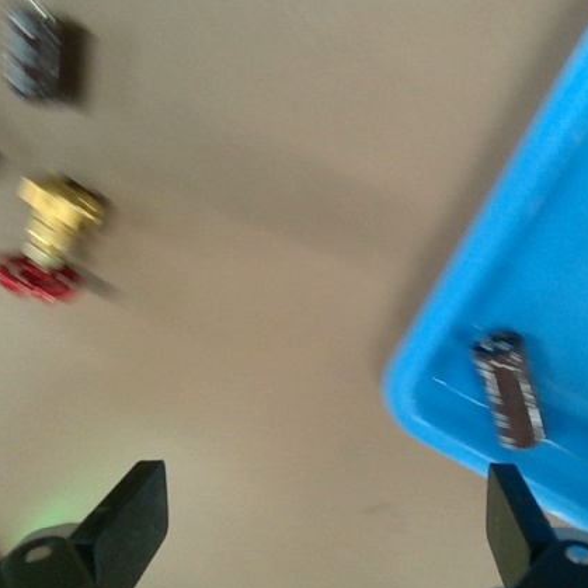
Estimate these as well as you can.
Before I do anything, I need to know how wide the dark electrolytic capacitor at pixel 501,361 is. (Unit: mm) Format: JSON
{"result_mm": 24}
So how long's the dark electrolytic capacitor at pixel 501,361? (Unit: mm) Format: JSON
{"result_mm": 65}
